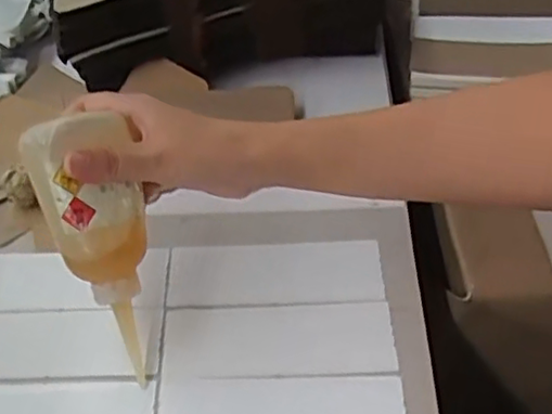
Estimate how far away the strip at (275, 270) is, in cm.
50.1
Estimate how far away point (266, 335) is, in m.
0.463
